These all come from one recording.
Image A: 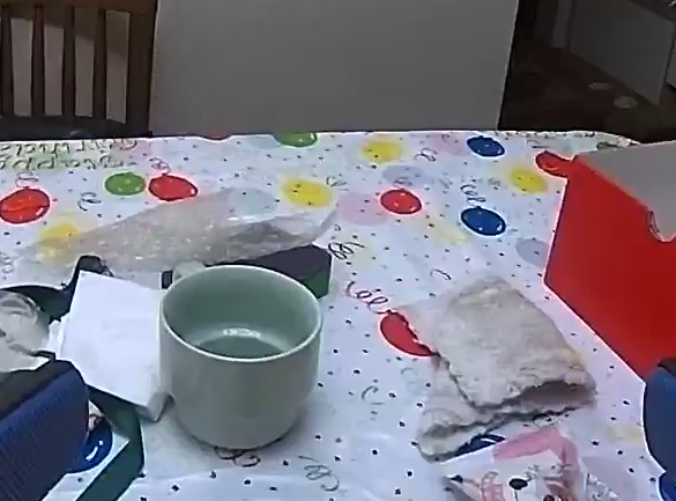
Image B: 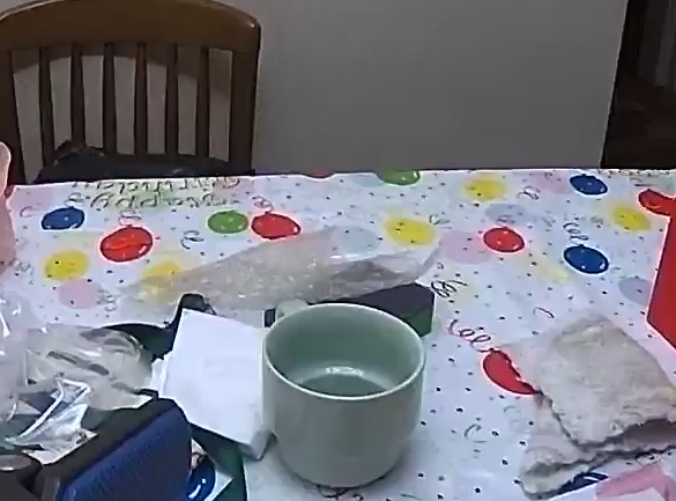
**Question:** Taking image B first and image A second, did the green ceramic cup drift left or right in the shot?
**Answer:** Left.

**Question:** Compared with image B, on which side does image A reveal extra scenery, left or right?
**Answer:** Right.

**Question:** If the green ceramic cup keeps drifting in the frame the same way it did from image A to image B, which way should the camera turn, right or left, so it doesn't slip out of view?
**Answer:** Right.

